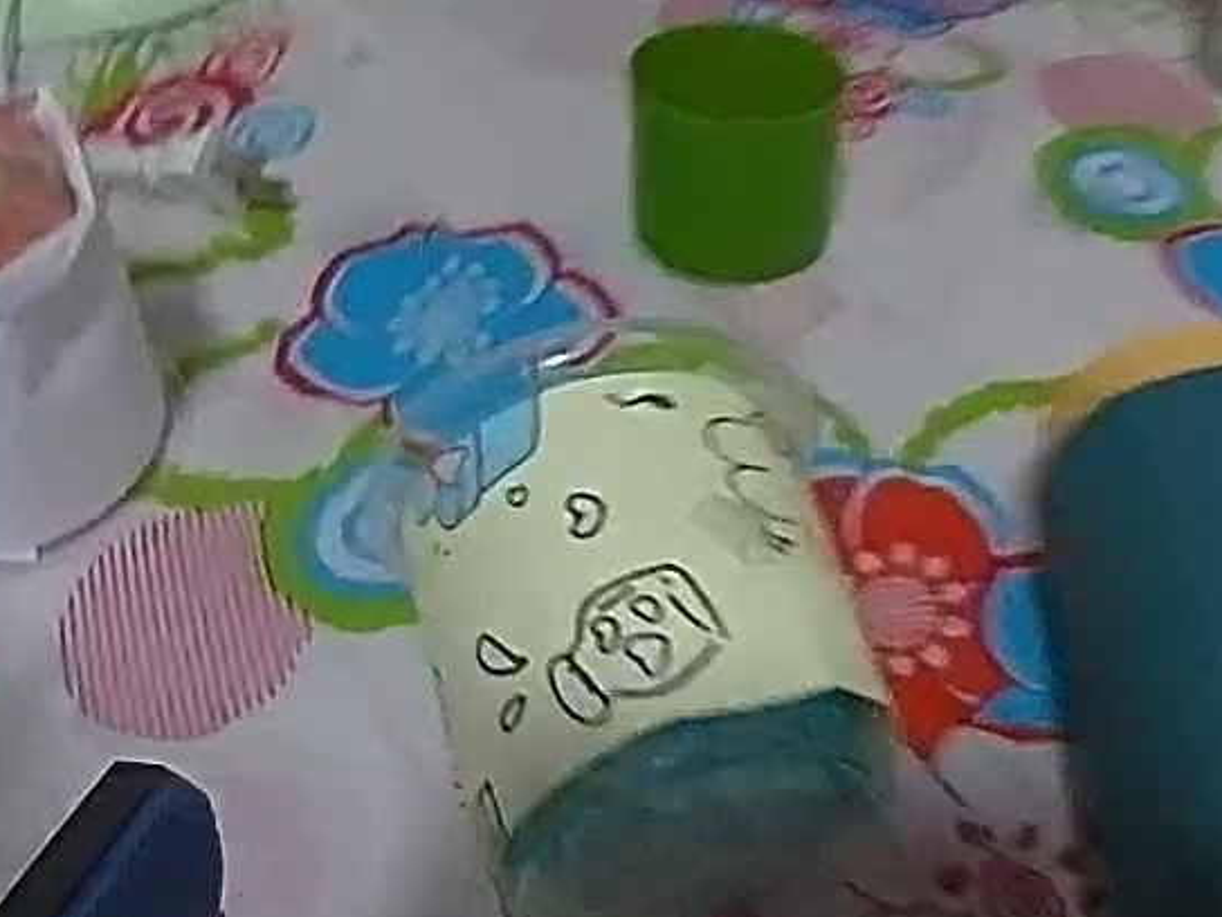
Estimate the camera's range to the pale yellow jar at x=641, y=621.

Approximately 173 millimetres.

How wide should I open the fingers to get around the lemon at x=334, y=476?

Lemon not visible.

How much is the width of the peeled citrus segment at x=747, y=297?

Can't see any peeled citrus segment.

